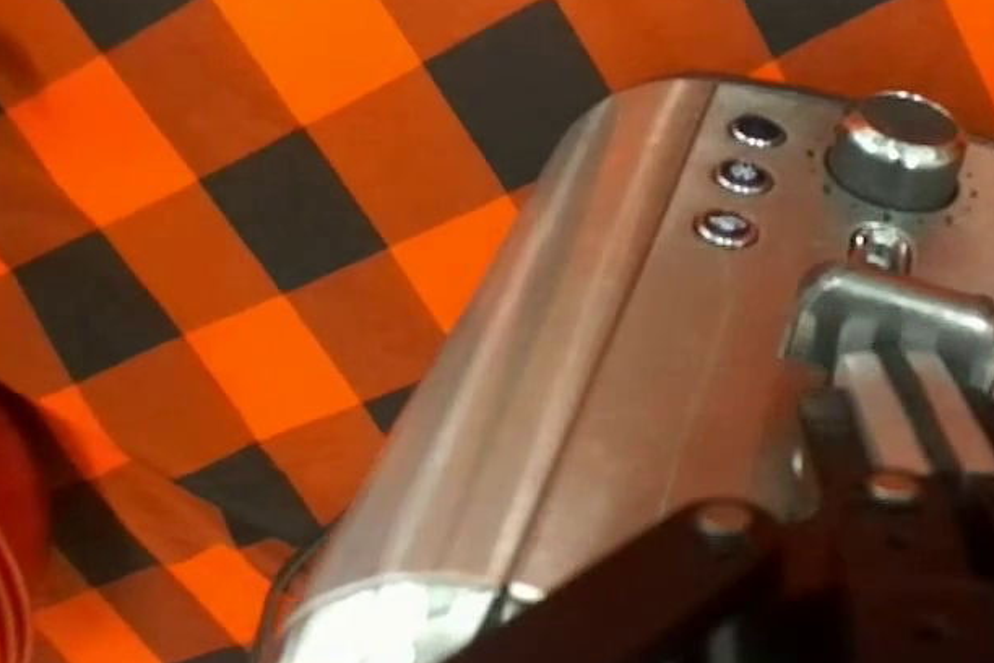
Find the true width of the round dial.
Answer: roughly 25 mm
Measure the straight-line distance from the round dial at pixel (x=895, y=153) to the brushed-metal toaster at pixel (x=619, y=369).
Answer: roughly 74 mm
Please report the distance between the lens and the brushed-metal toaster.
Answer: roughly 191 mm
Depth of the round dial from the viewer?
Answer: roughly 228 mm
